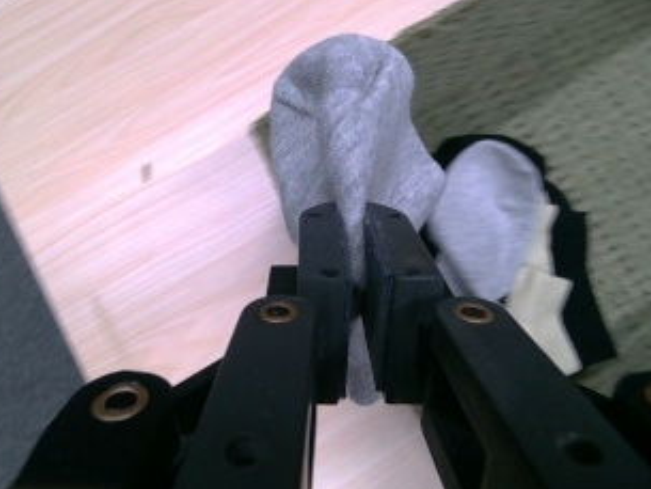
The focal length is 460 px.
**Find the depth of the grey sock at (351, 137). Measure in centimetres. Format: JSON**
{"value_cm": 12}

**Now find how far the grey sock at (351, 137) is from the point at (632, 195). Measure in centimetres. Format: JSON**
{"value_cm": 32}

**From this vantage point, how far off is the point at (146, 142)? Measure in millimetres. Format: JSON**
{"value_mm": 373}

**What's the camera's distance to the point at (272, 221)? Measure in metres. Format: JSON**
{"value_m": 0.36}

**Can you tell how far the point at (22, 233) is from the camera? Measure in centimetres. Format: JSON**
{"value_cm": 36}

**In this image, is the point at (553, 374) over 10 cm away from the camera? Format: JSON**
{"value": false}

